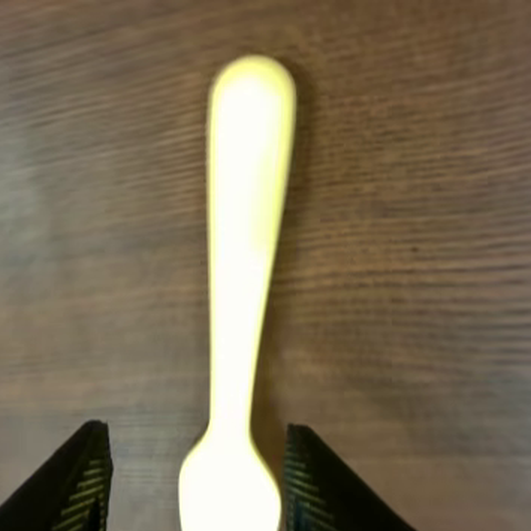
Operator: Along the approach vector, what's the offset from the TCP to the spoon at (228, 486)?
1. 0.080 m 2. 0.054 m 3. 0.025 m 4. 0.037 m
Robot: 4
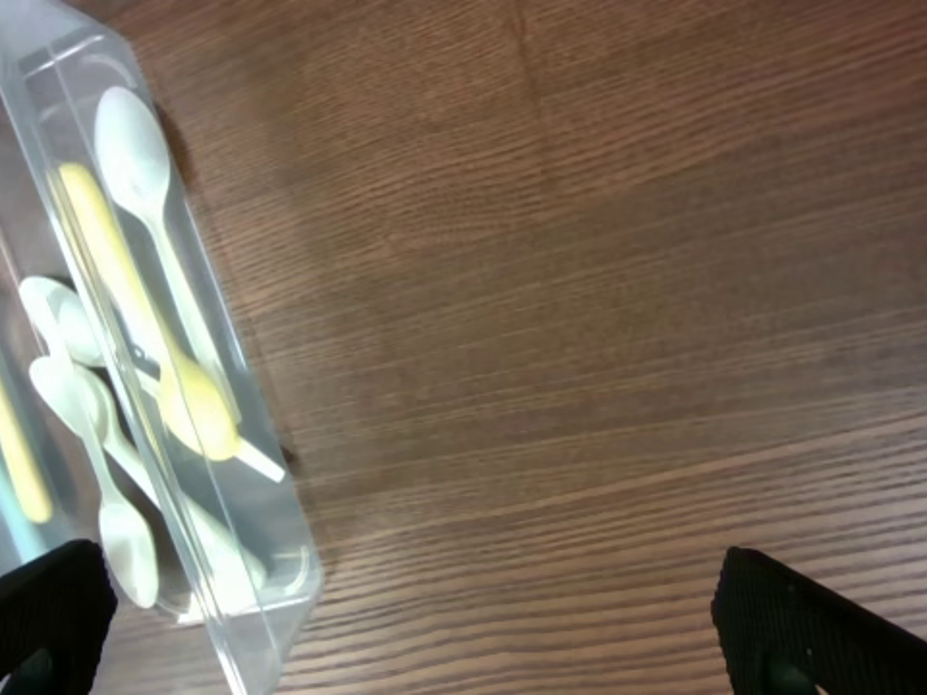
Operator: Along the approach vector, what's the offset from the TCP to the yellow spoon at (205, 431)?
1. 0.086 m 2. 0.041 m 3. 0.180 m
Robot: 3
